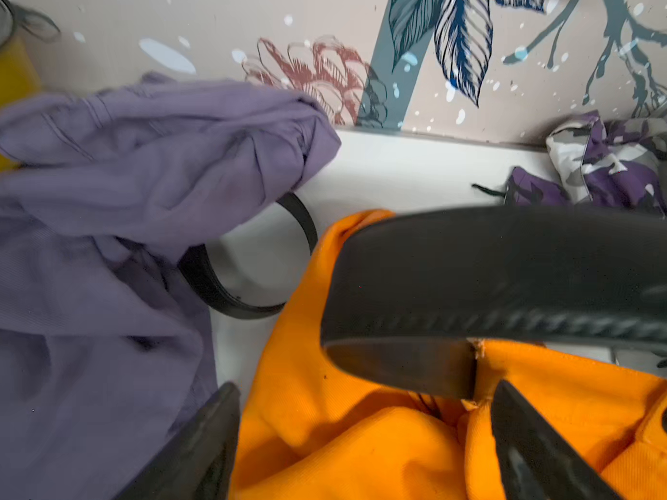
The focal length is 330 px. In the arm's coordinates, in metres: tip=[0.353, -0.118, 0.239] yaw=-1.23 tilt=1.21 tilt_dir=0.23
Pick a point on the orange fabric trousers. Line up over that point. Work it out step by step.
Orange fabric trousers: pixel (341, 439)
Going straight down, the gripper lands at: (293, 462)
Gap right in the image ≈ 0.025 m
Gap up in the image ≈ 0.009 m
Image right, in the arm's axes = (cos(yaw), sin(yaw)) = (cos(-1.23), sin(-1.23)) = (0.334, -0.942)
Image up, in the arm's axes = (-sin(yaw), cos(yaw)) = (0.942, 0.334)
Move = gap right × image right + gap up × image up = 0.025 × (0.334, -0.942) + 0.009 × (0.942, 0.334) = (0.017, -0.021) m
Goal = tip + move = (0.353, -0.118) + (0.017, -0.021) = (0.370, -0.139) m
Length of the move = √(0.017² + (-0.021)²) = 0.027 m
Lined up to begin with (within 0.02 m)? 0.027 ≥ 0.02, so no
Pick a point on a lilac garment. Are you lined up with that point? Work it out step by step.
Lilac garment: pixel (48, 399)
Going straight down, the gripper lands at: (293, 462)
Gap right in the image ≈ -0.160 m
Gap up in the image ≈ 0.030 m
Image right, in the arm's axes = (cos(yaw), sin(yaw)) = (cos(-1.23), sin(-1.23)) = (0.334, -0.942)
Image up, in the arm's axes = (-sin(yaw), cos(yaw)) = (0.942, 0.334)
Move = gap right × image right + gap up × image up = -0.160 × (0.334, -0.942) + 0.030 × (0.942, 0.334) = (-0.025, 0.161) m
Goal = tip + move = (0.353, -0.118) + (-0.025, 0.161) = (0.328, 0.043) m
Length of the move = √((-0.025)² + 0.161²) = 0.163 m
Lined up (within 0.02 m)? 0.163 ≥ 0.02, so no
